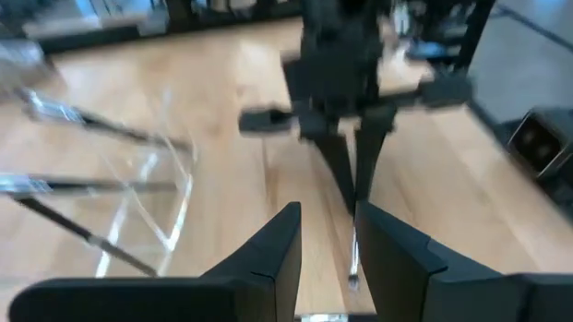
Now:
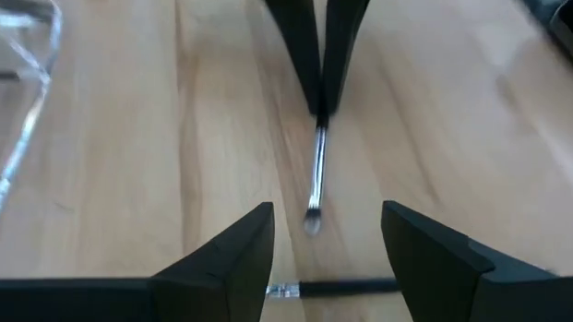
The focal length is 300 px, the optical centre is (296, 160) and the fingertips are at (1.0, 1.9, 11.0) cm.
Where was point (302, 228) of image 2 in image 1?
[347, 286]
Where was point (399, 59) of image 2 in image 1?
[408, 176]
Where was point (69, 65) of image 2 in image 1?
[202, 178]
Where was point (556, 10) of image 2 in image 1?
[509, 140]
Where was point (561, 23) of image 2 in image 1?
[514, 150]
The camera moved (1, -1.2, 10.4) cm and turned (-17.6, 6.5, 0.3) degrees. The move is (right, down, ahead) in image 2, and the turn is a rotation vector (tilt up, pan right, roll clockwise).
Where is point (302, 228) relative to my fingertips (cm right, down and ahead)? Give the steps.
Match in image 1: (347, 286)
Lens distortion: small
With the camera's turn undone = (347, 286) rotated by (17.6, -6.5, -0.3) degrees = (310, 186)
Shift in y = 186 - 228 = -42 px
Pixels from centre = 186 - 160 = 26 px
Depth = (focal length * move down - pixels from centre * move ahead) / shift = (300 * (-1.2) - 26 * 10.4) / (-42) = (-360 - 270.4) / (-42) = -630.4 / (-42) = 15.0 cm
Right of the camera = (x - centre x) * depth / focal length = (302 - 296) * 15.0 / 300 = 0.3 cm
Down from the camera = (y - centre y) * depth / focal length = (228 - 160) * 15.0 / 300 = 3.4 cm
Offset = (right, down, depth) - fingertips = (0.3, 3.4, 15.0) - (1.0, 1.9, 11.0) = (-0.7, 1.5, 4.0) cm
Between the fingers? no
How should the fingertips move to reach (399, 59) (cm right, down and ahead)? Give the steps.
Match in image 1: (408, 176)
Lens distortion: small
With the camera's turn undone = (408, 176) rotated by (17.6, -6.5, -0.3) degrees = (373, 83)
Shift in x = 373 - 399 = -26 px
Pixels from centre = 373 - 296 = 77 px
Depth = (focal length * move right - pixels from centre * move ahead) / shift = (300 * 1 - 77 * 10.4) / (-26) = (300 - 800.8) / (-26) = -500.8 / (-26) = 19.3 cm
Right of the camera = (x - centre x) * depth / focal length = (399 - 296) * 19.3 / 300 = 6.6 cm
Down from the camera = (y - centre y) * depth / focal length = (59 - 160) * 19.3 / 300 = -6.5 cm
Offset = (right, down, depth) - fingertips = (6.6, -6.5, 19.3) - (1.0, 1.9, 11.0) = (5.6, -8.4, 8.3) cm
Between the fingers? no
